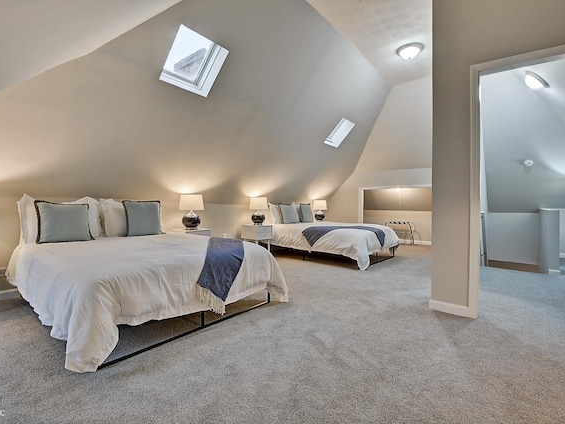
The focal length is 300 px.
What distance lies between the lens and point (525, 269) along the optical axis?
5415 mm

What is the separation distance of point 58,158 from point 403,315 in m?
3.84

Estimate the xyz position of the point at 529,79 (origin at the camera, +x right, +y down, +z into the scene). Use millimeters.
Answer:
(2899, -1556, 3628)

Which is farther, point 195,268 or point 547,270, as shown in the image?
point 547,270

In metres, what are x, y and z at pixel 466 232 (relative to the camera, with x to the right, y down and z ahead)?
(1.59, 0.18, 2.66)

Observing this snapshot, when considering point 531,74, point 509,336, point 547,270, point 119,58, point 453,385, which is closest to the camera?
point 453,385

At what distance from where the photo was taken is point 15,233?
3.37 m

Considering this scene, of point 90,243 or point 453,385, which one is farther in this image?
point 90,243

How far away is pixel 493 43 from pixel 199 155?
3.47m

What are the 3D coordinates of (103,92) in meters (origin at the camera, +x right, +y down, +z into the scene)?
(-1.73, -1.15, 2.91)

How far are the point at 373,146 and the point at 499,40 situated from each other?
4.21 m

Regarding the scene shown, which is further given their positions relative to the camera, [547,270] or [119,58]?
[547,270]

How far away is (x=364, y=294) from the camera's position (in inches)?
131

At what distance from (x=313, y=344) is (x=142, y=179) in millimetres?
3270

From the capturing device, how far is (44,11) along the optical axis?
1276 millimetres

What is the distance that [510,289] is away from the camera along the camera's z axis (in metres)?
3.52

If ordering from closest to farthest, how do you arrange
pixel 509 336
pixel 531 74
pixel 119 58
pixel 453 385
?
pixel 453 385, pixel 509 336, pixel 119 58, pixel 531 74

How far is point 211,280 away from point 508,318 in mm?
2539

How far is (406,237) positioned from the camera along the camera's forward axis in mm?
7698

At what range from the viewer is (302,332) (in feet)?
7.69

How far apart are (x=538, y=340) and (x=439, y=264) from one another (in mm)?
841

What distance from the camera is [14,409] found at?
1.45 meters

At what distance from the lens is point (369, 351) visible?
204 centimetres
